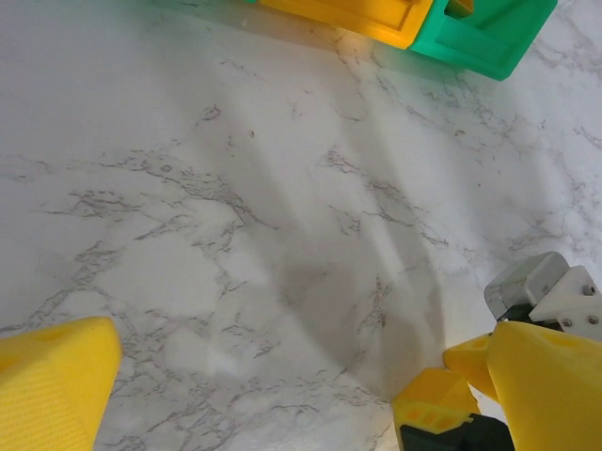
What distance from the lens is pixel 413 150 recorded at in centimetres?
29.5

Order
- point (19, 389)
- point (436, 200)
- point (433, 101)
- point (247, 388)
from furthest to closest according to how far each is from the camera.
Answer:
point (433, 101) → point (436, 200) → point (247, 388) → point (19, 389)

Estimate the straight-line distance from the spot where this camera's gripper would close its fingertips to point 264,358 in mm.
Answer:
121

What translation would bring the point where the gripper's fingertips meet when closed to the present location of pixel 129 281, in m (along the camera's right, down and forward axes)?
(-0.084, -0.001, 0.084)

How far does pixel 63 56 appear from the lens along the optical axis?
18.4 cm

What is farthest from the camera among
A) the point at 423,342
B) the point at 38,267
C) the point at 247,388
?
the point at 423,342

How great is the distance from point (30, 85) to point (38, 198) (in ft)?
0.184

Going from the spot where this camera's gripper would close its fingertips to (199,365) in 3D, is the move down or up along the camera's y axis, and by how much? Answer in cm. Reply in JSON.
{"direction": "down", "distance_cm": 4.3}

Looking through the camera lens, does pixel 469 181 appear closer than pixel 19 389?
No

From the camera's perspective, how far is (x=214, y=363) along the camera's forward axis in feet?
0.629

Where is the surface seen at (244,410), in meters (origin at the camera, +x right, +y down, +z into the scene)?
(-0.030, 0.099, 0.194)

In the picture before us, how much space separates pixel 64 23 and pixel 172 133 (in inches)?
2.94

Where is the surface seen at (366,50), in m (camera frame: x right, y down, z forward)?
(0.053, -0.138, 0.290)

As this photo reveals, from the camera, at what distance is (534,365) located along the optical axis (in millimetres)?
77

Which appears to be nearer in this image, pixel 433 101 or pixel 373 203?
pixel 373 203

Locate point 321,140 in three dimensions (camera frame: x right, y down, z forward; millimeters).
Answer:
(15, -57, 252)

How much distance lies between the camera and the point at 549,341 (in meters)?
0.079

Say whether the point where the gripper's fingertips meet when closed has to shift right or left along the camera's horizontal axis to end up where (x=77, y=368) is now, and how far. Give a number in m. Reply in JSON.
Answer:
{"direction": "left", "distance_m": 0.049}

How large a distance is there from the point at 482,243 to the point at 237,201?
0.723 ft

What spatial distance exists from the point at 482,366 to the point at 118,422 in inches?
8.63

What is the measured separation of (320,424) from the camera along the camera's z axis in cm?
21.3

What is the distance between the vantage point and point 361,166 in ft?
0.871

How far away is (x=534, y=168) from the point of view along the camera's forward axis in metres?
0.380

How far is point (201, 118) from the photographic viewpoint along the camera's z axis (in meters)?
0.213

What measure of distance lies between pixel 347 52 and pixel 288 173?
117 millimetres

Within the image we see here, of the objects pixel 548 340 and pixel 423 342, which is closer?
pixel 548 340

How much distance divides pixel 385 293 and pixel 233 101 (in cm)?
16.1
